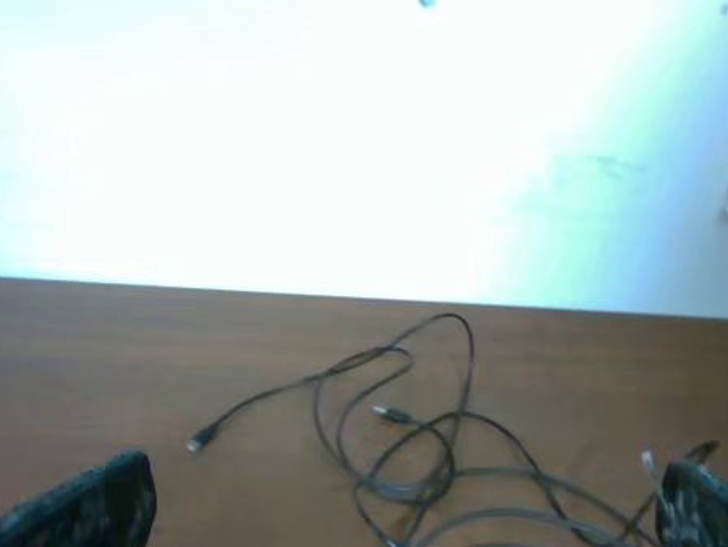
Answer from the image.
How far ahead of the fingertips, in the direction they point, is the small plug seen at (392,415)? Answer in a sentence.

Along the tool axis, the small plug seen at (392,415) sits beyond the tool tip by 31.6 cm.

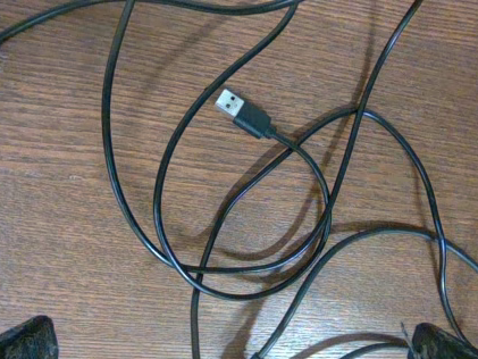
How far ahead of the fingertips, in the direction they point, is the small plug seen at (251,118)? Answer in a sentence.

Along the tool axis, the small plug seen at (251,118) sits beyond the tool tip by 12.6 cm.

